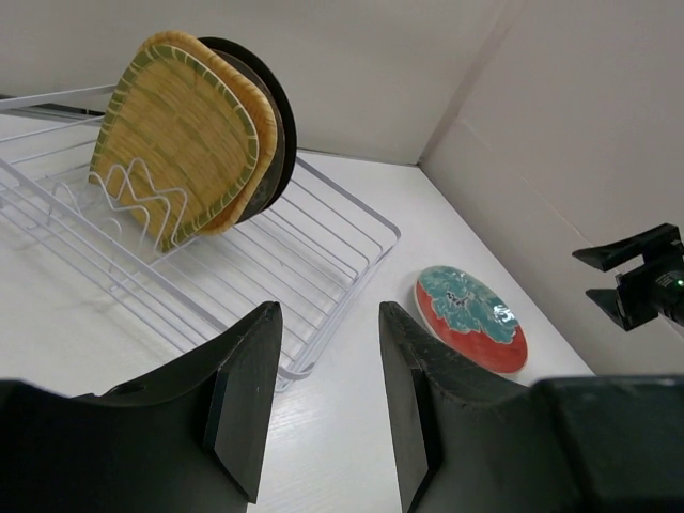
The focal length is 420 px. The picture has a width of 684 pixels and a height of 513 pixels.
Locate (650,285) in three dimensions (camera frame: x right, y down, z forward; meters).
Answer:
(0.377, 0.029, 0.510)

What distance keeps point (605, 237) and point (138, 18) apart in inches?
34.04

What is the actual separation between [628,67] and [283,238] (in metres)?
0.686

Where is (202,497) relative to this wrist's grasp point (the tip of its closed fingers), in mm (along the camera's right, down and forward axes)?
(-20, 26, -75)

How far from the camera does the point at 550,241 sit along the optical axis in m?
0.874

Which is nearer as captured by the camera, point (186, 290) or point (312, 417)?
point (312, 417)

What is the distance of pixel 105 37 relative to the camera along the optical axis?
577 millimetres

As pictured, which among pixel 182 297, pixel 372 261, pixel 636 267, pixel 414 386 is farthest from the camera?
pixel 372 261

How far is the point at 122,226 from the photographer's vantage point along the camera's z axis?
0.511 meters

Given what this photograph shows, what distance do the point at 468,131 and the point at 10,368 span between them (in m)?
0.981

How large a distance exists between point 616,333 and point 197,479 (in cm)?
90.3

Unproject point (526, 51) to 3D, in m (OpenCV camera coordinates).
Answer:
(0.387, -0.450, 0.883)

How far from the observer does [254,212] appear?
0.526m

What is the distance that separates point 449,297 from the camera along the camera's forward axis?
2.314 feet

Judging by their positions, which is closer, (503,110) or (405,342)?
(405,342)

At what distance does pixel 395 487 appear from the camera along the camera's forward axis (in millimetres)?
438

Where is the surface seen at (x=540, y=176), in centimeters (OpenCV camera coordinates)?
(41.5, -18.2, 88.5)

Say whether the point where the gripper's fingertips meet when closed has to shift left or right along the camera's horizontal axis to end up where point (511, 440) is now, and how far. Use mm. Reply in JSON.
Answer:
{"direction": "right", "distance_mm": 23}

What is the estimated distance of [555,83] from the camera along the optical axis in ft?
2.767

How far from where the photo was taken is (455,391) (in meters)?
0.067

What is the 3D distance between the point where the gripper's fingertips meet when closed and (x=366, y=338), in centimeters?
43.2

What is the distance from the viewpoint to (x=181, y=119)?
448 millimetres

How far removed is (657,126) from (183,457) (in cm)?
90.1

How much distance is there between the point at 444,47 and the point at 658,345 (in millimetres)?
711

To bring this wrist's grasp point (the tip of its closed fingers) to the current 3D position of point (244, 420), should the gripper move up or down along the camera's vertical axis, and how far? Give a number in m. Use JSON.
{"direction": "down", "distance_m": 0.020}

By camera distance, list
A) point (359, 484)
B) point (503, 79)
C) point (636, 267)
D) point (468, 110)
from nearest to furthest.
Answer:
point (359, 484)
point (636, 267)
point (503, 79)
point (468, 110)

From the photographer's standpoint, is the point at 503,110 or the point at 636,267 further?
the point at 503,110
